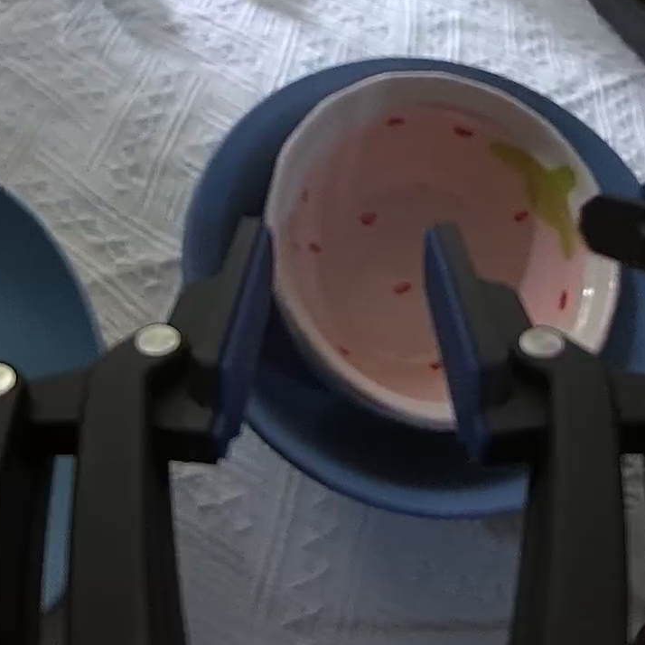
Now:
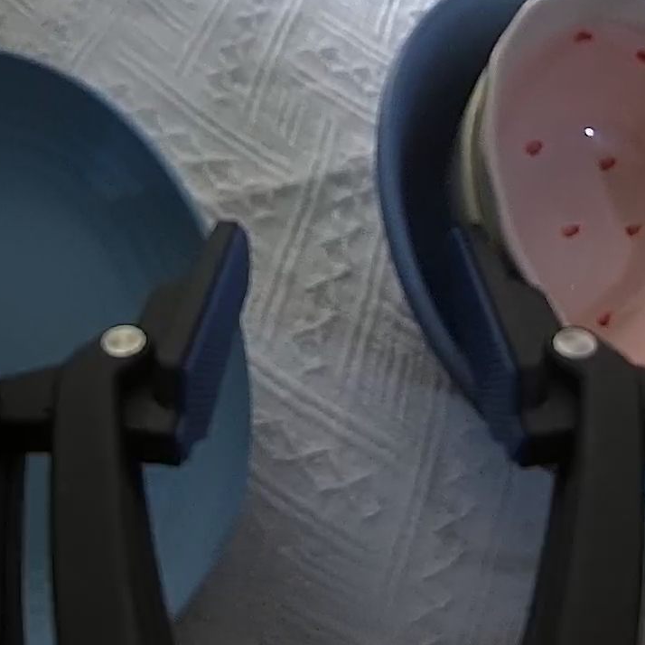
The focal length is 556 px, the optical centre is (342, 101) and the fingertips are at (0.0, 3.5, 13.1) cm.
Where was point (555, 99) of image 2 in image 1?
[379, 176]
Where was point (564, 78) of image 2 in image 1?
[383, 157]
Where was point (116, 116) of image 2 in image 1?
[26, 213]
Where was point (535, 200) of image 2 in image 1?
[367, 265]
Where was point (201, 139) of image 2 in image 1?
[105, 224]
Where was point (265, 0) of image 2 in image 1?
[161, 103]
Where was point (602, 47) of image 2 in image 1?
[415, 128]
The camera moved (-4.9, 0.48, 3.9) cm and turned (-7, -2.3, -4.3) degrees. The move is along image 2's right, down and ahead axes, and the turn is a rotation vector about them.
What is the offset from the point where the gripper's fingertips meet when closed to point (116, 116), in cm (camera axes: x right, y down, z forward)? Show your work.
In image 1: (26, 213)
Lens distortion: too large to triangulate
Depth: about 14.6 cm
Right of the camera: about -6.3 cm
Down from the camera: about 0.4 cm
Offset = (right, down, depth) - fingertips = (-6.3, 0.4, 14.6) - (0.0, 3.5, 13.1) = (-6.3, -3.1, 1.5) cm
Between the fingers? no
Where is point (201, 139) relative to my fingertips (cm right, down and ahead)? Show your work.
In image 1: (105, 224)
Lens distortion: too large to triangulate
Depth: about 20.3 cm
Right of the camera: about -5.3 cm
Down from the camera: about 1.4 cm
Offset = (right, down, depth) - fingertips = (-5.3, 1.4, 20.3) - (0.0, 3.5, 13.1) = (-5.3, -2.1, 7.2) cm
Between the fingers? no
